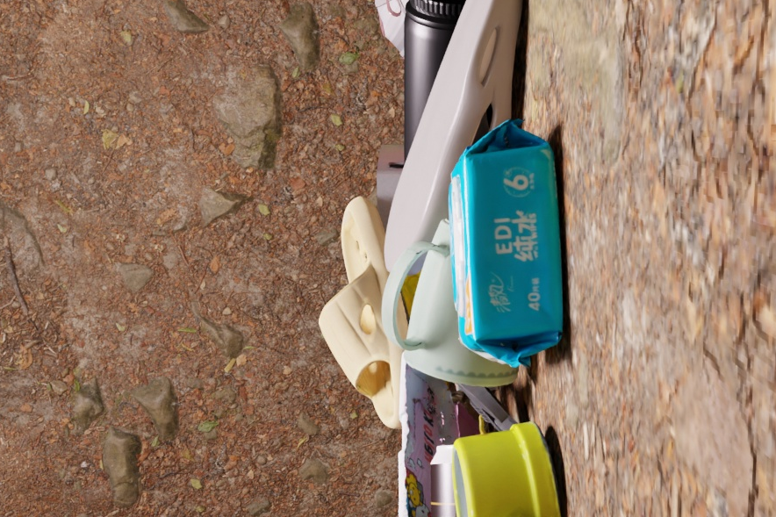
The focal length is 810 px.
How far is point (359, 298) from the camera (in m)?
0.791
